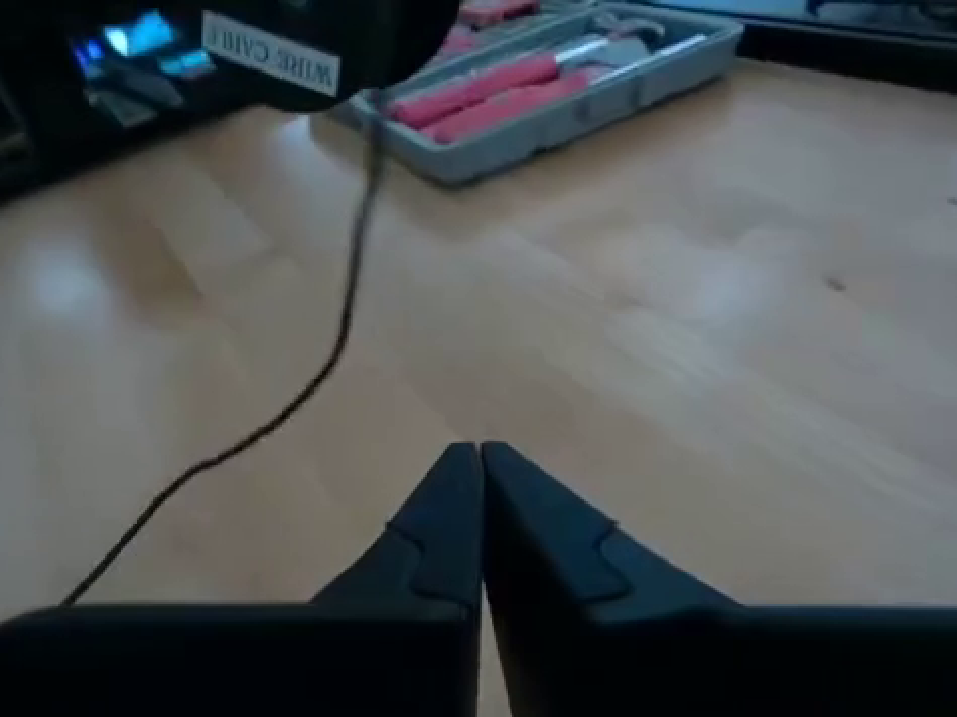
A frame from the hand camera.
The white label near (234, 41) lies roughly 0.124 meters from the fingertips.
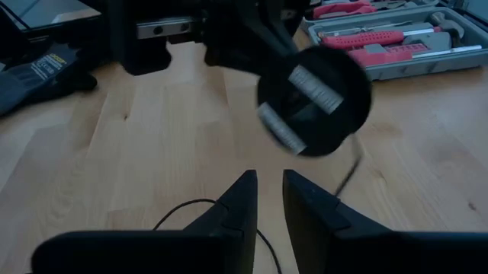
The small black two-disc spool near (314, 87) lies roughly 0.068 meters from the fingertips.
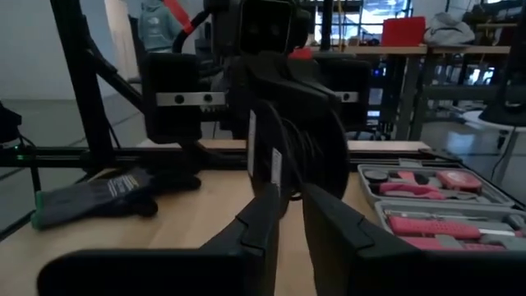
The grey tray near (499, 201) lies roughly 0.445 meters from the fingertips.
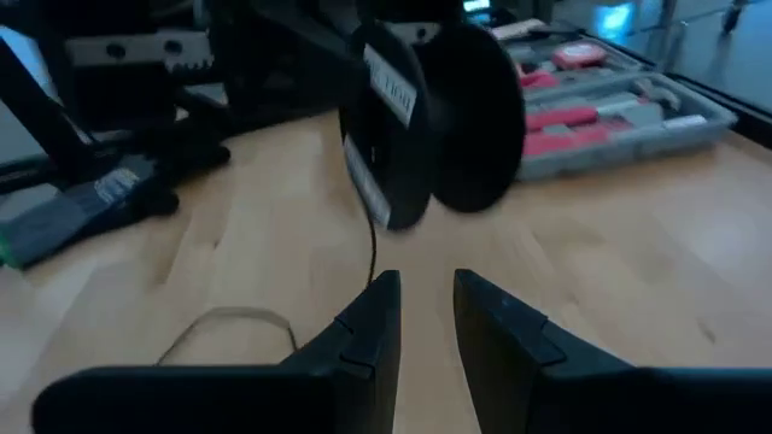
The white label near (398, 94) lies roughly 0.054 meters from the fingertips.
